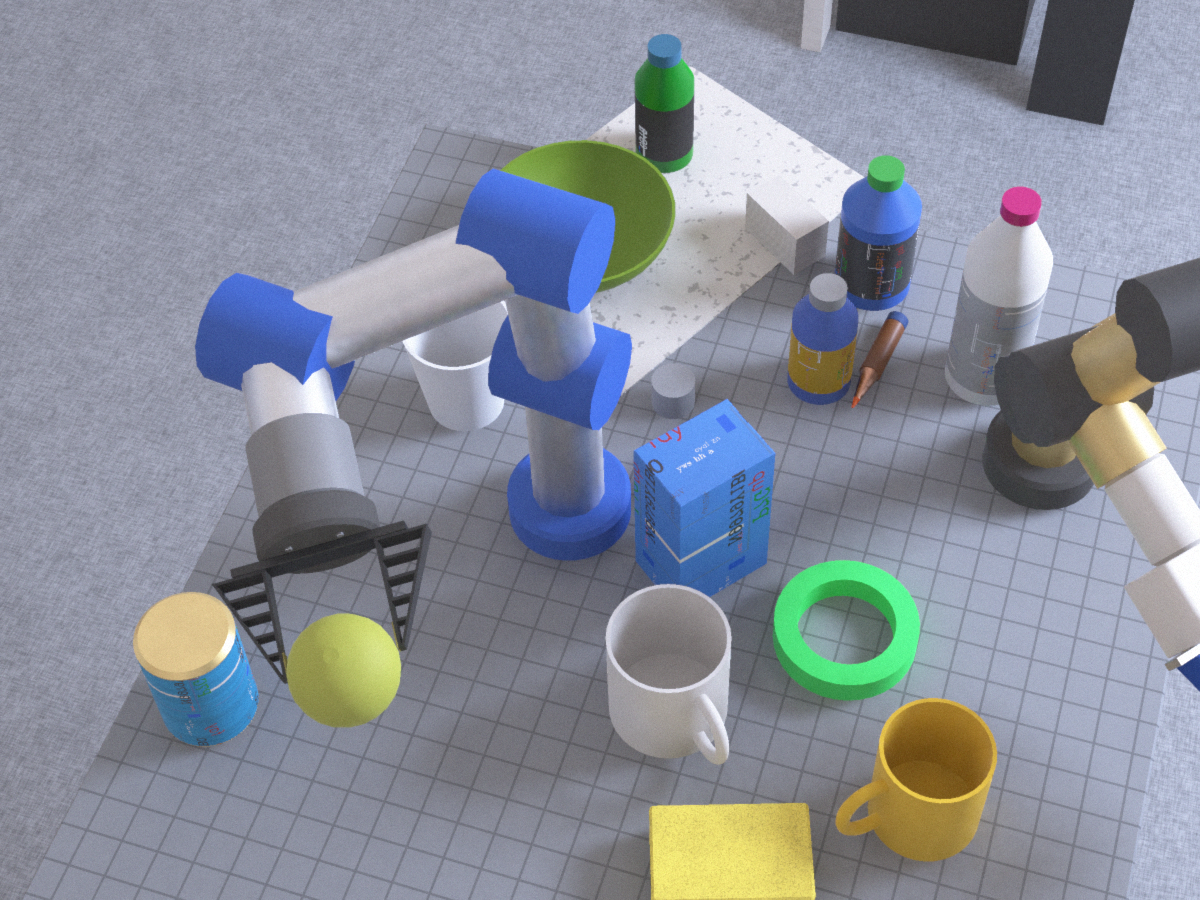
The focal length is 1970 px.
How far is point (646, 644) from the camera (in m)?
1.508
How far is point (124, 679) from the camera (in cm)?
255.5
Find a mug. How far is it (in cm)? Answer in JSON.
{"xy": [931, 767], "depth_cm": 146.4}
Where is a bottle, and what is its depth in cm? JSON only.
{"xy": [878, 236], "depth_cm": 165.1}
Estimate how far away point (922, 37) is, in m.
3.189
